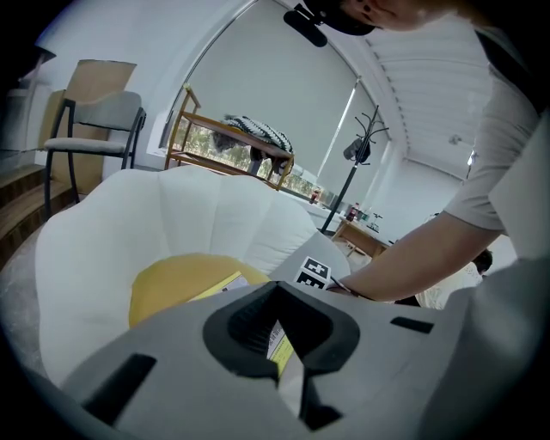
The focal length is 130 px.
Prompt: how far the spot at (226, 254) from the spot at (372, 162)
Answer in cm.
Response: 318.4 centimetres

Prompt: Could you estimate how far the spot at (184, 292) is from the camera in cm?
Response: 23.3 centimetres

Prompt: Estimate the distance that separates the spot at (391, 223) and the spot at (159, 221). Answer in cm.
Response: 430.0 centimetres

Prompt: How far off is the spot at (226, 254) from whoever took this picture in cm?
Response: 43.9 centimetres

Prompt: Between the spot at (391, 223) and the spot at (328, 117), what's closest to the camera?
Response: The spot at (328, 117)

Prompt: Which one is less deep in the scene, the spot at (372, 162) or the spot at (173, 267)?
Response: The spot at (173, 267)

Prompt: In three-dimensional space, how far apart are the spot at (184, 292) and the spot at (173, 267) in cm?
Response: 8.1 centimetres

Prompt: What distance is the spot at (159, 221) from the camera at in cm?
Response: 29.9 centimetres

